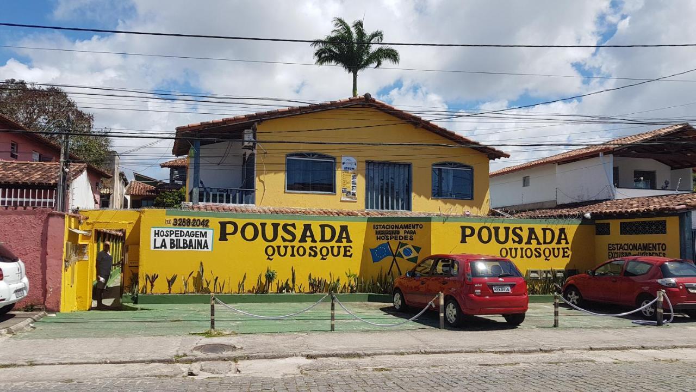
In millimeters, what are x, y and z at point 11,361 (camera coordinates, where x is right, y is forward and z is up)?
(-4927, 7613, -2426)

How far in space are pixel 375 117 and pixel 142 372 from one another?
15202 mm

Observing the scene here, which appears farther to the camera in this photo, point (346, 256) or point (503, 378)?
point (346, 256)

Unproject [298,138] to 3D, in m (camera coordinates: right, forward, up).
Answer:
(-1.89, 19.77, 2.20)

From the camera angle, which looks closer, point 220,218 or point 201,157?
point 220,218

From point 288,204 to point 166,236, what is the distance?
597cm

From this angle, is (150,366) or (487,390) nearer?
(487,390)

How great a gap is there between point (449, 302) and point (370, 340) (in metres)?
2.40

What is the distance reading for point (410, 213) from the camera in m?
20.5

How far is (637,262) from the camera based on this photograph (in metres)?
12.9

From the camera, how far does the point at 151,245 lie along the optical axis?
46.3ft

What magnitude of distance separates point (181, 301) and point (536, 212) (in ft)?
55.1

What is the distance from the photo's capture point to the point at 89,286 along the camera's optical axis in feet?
42.3

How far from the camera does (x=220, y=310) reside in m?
12.9

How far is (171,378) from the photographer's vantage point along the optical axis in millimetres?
7105

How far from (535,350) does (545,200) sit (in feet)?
61.3

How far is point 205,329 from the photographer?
33.8ft

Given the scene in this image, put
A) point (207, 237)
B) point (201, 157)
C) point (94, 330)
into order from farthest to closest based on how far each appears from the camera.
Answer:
1. point (201, 157)
2. point (207, 237)
3. point (94, 330)

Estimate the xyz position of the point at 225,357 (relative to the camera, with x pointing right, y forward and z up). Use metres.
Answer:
(-1.92, 8.12, -2.52)

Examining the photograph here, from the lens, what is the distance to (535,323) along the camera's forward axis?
39.2 ft

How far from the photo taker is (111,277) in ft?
62.2

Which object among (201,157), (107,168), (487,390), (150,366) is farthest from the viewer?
(107,168)

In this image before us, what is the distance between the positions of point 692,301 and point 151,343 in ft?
38.1
